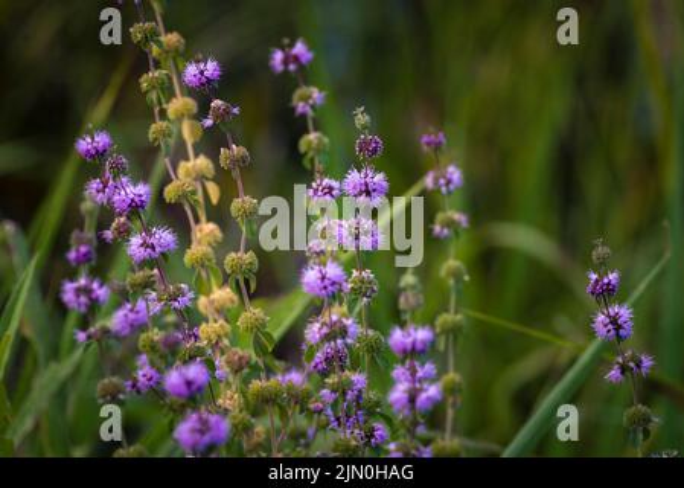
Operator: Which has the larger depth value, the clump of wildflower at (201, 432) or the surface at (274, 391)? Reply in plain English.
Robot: The farther one is the surface at (274, 391).
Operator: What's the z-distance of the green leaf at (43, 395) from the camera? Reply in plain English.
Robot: Looks like 664mm.
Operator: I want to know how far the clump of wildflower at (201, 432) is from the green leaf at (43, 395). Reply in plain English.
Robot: Best guess: 206mm.
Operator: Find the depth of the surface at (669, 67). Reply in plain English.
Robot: 871mm, roughly.
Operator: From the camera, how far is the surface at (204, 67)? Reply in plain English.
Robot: Depth: 550mm.
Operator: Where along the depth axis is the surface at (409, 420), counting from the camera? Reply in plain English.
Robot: Close to 556mm.
